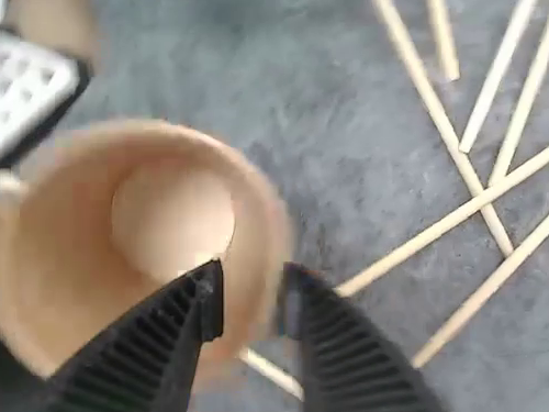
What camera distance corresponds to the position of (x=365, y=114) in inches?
8.29

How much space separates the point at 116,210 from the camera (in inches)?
8.05

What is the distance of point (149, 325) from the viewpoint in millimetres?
107

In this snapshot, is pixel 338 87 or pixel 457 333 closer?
pixel 338 87

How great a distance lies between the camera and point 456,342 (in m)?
0.236

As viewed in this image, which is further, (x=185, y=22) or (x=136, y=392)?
(x=185, y=22)

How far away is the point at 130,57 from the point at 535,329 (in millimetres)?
221

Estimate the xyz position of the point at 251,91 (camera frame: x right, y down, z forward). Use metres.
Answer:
(-0.009, -0.047, 0.202)

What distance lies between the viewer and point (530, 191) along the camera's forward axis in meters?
0.227

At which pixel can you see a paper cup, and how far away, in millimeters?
(133, 249), 209 millimeters

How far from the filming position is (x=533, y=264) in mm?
234

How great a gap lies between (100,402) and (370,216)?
0.506 ft

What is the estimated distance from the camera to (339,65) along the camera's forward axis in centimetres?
20.5

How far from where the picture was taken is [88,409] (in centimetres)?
8.4

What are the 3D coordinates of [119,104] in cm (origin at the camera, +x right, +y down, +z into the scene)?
(-6.2, -4.0, 19.6)

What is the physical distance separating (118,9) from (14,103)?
0.053m

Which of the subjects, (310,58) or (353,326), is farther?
(310,58)

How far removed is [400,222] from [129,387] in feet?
0.513
